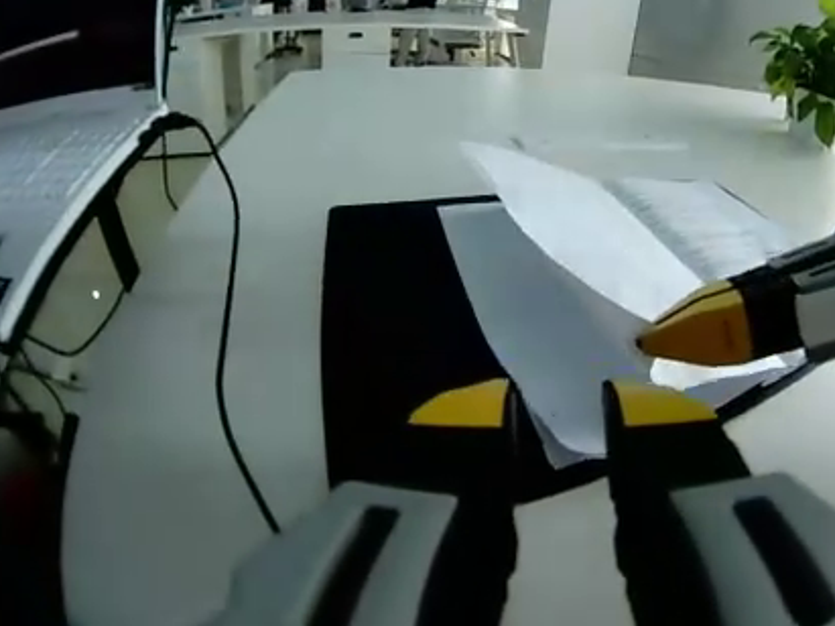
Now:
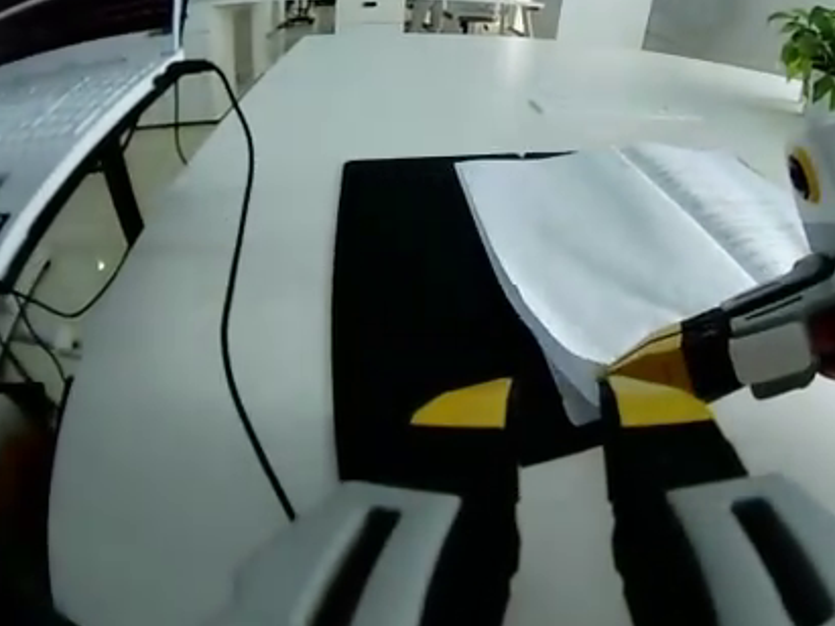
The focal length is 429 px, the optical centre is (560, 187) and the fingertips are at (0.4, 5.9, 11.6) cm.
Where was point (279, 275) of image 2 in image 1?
[269, 327]
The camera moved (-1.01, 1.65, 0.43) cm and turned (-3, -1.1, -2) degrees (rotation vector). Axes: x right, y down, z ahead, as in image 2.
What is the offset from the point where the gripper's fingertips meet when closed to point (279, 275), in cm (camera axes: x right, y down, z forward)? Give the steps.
Match in image 1: (269, 327)
Lens distortion: too large to triangulate
Depth ≈ 24.3 cm
Right of the camera ≈ -19.2 cm
Down from the camera ≈ 6.0 cm
Offset = (right, down, depth) - fingertips = (-19.2, 6.0, 24.3) - (0.4, 5.9, 11.6) = (-19.6, 0.1, 12.7) cm
Is that point where the fingertips would close? no
